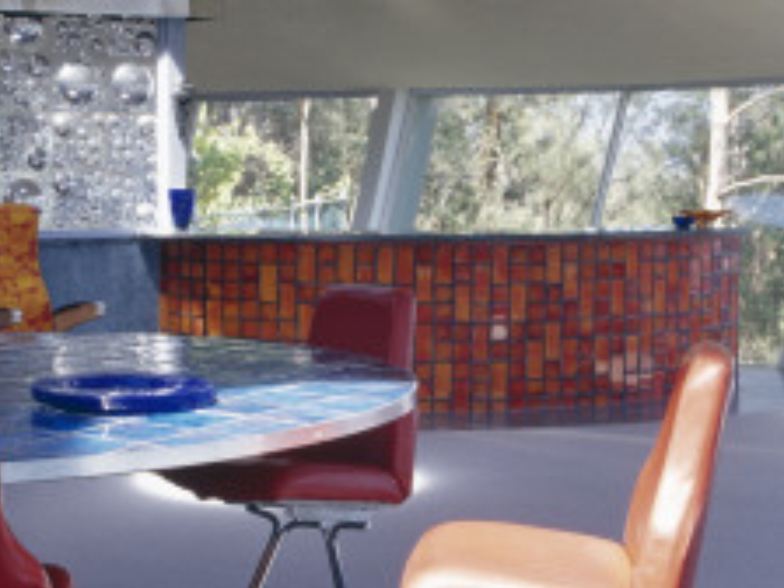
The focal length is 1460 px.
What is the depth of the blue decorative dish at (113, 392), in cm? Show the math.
Edge pixels: (31, 394), (215, 394)
True size: about 31.0 cm
Apparent size = 215 - 31 = 184 px
Depth = focal length * true size / apparent size = 1460 * 31.0 / 184 = 246.0 cm
